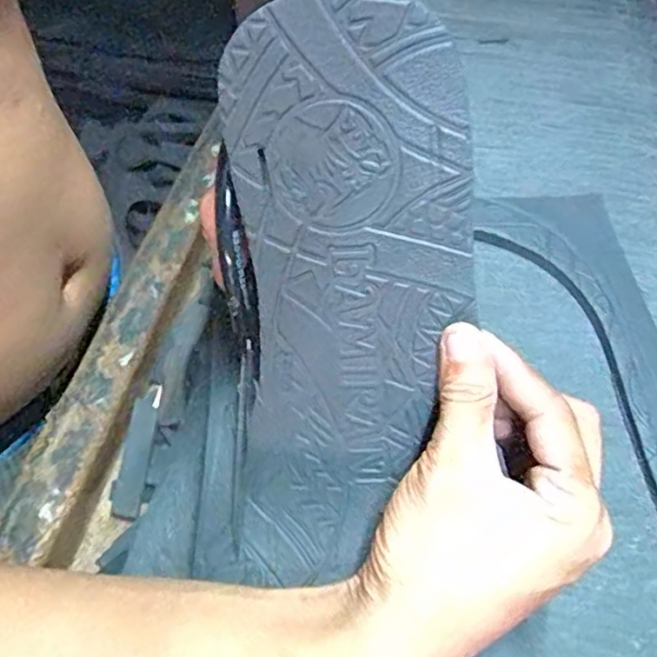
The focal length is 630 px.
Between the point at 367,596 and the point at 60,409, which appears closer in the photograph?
the point at 367,596

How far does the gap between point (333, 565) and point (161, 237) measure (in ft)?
0.920

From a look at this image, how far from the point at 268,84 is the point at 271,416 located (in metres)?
0.141

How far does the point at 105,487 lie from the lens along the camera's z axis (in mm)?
393

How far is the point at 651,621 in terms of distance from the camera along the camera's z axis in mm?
295

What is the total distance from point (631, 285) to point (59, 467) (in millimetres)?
364

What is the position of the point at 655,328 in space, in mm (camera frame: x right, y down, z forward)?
(202, 0, 385)

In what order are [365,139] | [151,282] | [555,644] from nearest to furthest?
[365,139] < [555,644] < [151,282]

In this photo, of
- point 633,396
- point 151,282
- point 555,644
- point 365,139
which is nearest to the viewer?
point 365,139

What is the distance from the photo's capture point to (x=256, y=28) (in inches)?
8.32

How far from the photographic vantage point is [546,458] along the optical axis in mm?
241

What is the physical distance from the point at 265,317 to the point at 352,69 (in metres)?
0.108

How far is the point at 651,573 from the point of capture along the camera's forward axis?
0.307 metres

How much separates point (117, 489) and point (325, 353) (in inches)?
7.71

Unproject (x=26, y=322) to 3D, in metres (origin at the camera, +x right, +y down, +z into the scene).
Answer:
(-0.153, -0.004, 0.325)

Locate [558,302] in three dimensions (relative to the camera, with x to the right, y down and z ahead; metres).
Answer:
(0.153, -0.018, 0.416)

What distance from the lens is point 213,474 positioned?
305 millimetres

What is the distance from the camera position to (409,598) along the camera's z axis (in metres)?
0.227

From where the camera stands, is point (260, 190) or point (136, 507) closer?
point (260, 190)

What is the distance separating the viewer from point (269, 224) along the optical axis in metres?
0.247

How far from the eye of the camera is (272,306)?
0.871 ft

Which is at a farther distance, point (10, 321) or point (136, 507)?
point (136, 507)
